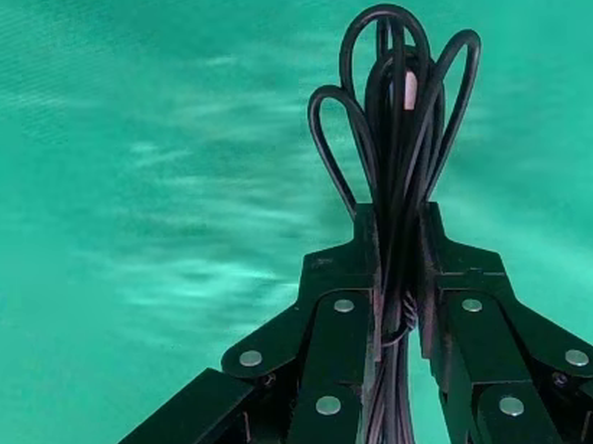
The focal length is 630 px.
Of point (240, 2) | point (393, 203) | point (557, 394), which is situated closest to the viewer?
point (557, 394)

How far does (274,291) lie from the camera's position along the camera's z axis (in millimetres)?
225

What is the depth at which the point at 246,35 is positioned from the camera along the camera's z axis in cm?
20.4

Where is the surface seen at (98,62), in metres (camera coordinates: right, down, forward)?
(-0.060, -0.049, 0.200)

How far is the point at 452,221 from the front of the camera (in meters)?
0.230

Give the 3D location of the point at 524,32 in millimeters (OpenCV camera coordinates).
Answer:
(82, -68, 218)

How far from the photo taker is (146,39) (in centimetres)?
20.1

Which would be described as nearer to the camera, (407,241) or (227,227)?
(407,241)

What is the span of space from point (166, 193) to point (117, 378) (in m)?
0.067

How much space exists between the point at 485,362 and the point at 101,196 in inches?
5.86

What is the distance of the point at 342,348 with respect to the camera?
0.099 meters

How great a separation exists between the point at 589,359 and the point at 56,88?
170 millimetres

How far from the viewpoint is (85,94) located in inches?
7.93

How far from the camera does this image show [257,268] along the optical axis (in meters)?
0.222

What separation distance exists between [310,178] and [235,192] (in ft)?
0.085

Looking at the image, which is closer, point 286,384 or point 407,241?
point 286,384

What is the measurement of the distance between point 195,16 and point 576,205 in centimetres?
15.6

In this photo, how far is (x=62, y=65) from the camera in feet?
0.653

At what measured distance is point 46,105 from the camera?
0.658ft

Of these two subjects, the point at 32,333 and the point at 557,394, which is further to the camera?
the point at 32,333

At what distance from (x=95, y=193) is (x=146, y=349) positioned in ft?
0.184

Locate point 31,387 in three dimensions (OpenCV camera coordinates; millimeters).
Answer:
(-88, 55, 219)

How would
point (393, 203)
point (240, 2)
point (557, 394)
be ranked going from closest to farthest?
point (557, 394)
point (393, 203)
point (240, 2)
